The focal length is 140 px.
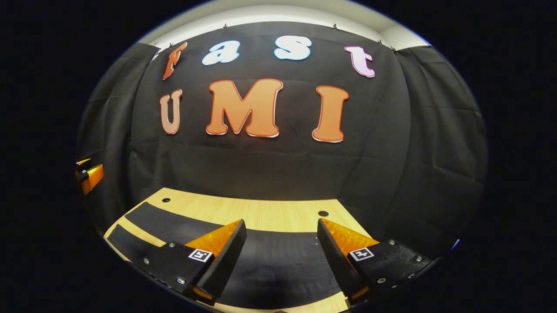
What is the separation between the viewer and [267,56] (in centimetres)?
53.6

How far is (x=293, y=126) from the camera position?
63.7cm

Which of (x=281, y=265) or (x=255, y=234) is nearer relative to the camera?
(x=281, y=265)

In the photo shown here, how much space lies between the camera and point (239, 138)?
0.65 m

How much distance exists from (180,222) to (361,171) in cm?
98.1

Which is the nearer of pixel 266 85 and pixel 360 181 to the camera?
pixel 266 85

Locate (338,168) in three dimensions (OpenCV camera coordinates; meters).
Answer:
(0.324, 0.051, 0.726)

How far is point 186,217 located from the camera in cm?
47.6

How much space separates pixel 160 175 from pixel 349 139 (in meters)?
1.23

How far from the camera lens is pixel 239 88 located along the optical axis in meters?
0.58

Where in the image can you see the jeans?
(279, 260)

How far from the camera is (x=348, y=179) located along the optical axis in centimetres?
75.7

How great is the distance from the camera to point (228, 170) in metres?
0.70

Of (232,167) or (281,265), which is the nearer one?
(281,265)

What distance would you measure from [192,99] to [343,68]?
2.819 feet

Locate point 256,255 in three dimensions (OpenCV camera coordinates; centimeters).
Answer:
(-7.5, 34.5, 34.5)

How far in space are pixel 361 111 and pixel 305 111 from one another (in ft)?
1.07

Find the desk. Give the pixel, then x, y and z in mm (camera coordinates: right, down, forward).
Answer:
[261,212], at (-87, 290, 635)

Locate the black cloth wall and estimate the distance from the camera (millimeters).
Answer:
(270, 164), 693 millimeters

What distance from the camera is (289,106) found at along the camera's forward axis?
1.997 feet
